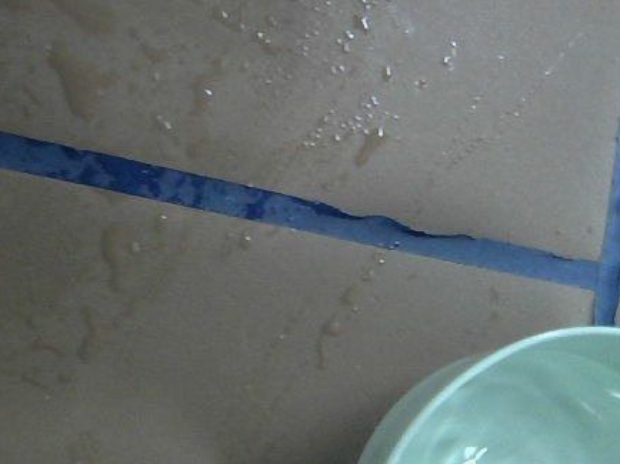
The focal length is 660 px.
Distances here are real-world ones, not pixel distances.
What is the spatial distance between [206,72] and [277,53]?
23mm

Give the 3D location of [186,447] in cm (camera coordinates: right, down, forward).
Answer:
(-3.6, 6.3, 19.3)

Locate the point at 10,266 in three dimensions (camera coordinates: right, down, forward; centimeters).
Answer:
(-8.3, 1.0, 18.4)

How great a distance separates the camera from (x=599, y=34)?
232 millimetres

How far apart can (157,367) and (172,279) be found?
0.026 m

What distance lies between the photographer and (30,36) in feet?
0.617

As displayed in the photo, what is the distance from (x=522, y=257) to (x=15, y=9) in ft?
0.567

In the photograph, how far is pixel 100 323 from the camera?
18.9 cm

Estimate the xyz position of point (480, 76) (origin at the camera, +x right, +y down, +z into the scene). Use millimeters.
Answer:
(56, -52, 220)

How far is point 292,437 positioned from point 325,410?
13 millimetres

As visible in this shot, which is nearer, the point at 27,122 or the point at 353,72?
the point at 27,122

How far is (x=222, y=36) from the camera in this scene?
7.91 inches

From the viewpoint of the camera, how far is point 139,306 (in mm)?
191

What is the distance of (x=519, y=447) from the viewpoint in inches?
7.97

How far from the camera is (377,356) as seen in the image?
0.680ft

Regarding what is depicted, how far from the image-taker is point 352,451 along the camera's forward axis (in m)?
0.204

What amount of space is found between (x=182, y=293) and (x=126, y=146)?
0.150 ft

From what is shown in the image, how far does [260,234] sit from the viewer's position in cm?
20.1

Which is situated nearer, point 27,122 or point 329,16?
point 27,122

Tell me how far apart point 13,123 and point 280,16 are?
85 millimetres

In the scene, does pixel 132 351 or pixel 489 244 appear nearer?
pixel 132 351
